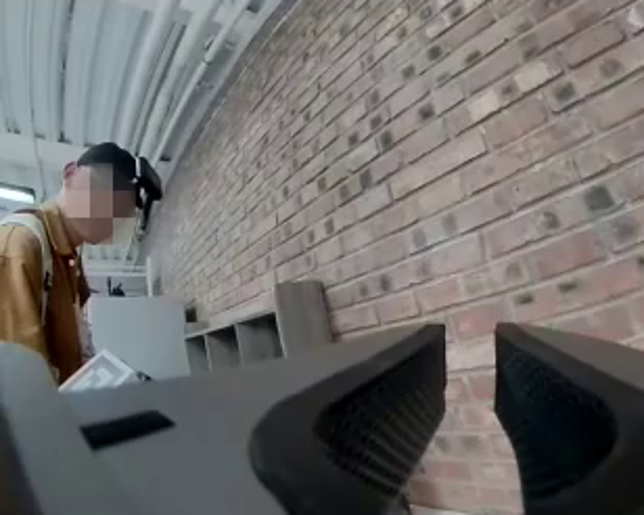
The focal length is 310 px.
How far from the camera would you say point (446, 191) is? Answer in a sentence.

The z-distance from the camera to point (446, 191) is 54 cm.

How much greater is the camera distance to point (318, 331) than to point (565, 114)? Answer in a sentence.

Relative to point (565, 114), point (318, 331) is further back by 49 cm.

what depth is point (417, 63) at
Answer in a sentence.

In this image, the depth of point (417, 63) is roughly 58 cm.

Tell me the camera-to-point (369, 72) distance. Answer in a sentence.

The distance from the camera to point (369, 72) is 71 cm.

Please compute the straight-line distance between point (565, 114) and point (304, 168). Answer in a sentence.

A straight line from point (565, 114) to point (304, 168) would be 73 cm long.

